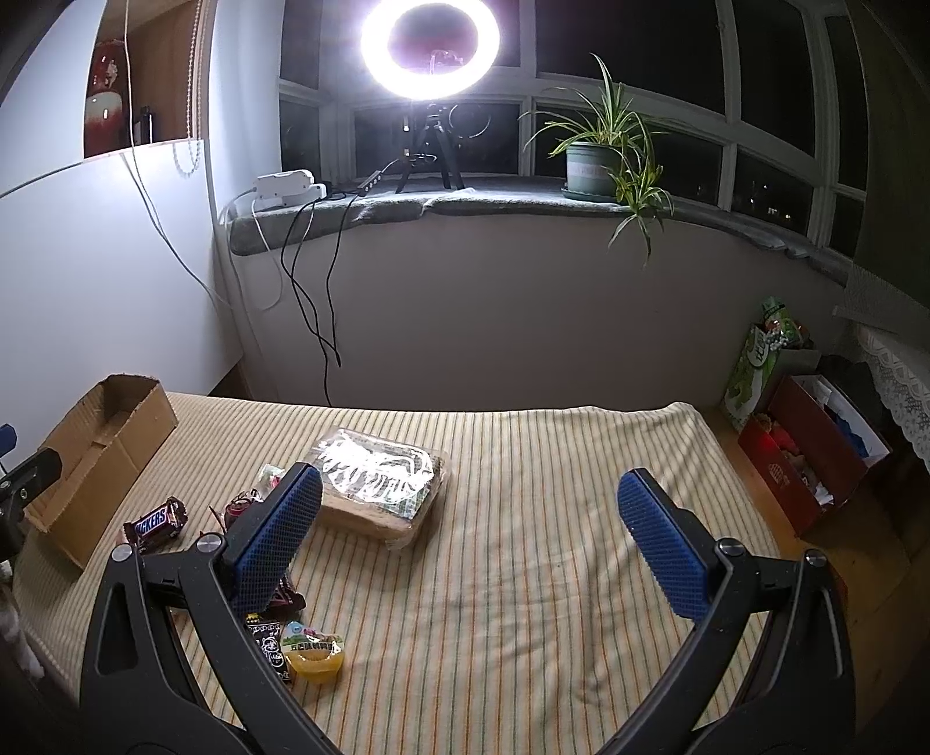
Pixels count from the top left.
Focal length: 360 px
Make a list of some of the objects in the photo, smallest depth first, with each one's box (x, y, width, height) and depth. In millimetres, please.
- black candy wrapper: [262, 575, 44, 49], 187 mm
- plastic-wrapped bread package: [306, 428, 140, 121], 259 mm
- potted spider plant: [527, 53, 147, 207], 514 mm
- black tripod: [395, 104, 70, 89], 596 mm
- white power strip: [255, 169, 72, 42], 608 mm

